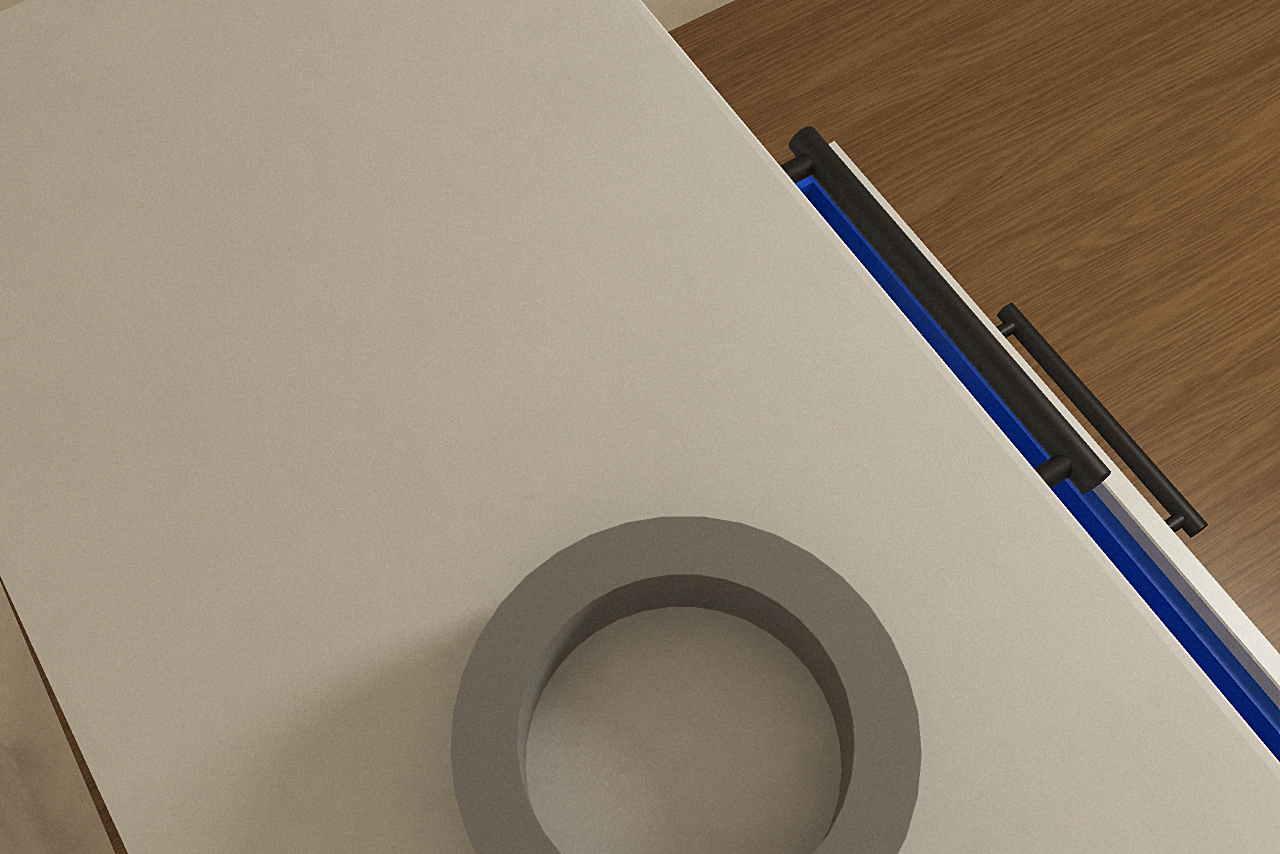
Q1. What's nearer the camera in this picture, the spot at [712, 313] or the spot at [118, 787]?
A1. The spot at [118, 787].

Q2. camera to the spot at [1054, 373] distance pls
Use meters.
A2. 0.739 metres.

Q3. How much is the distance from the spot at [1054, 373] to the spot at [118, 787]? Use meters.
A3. 0.545 metres.

